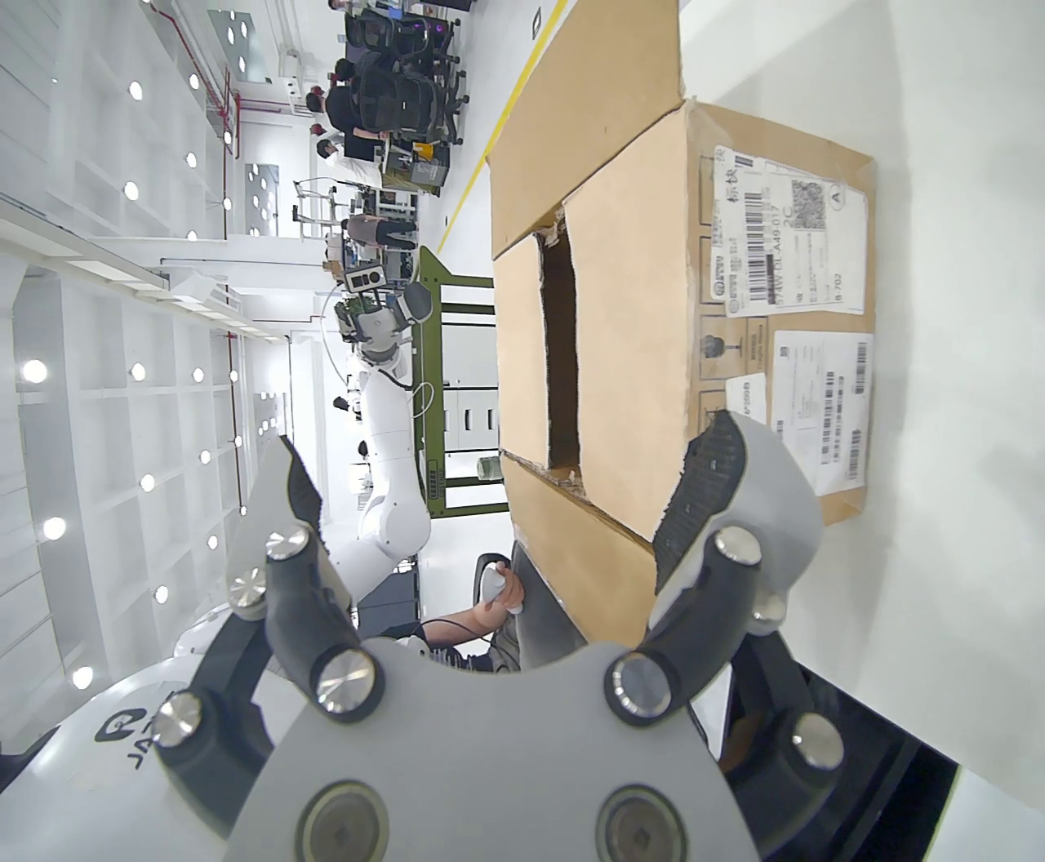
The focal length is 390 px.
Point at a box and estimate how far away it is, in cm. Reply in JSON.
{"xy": [622, 345], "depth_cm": 24.5}
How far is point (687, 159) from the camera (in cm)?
18.0
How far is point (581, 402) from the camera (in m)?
0.30
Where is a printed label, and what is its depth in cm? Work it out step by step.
Location: (789, 232)
Edge pixels: (786, 312), (791, 168)
Span in the image = sqrt((791 - 786)^2 + (312 - 168)^2) = 144 px
True span: about 8.0 cm
Distance = focal length * true span / span in the image = 390 * 8.0 / 144 = 21.7 cm
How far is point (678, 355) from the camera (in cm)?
20.0
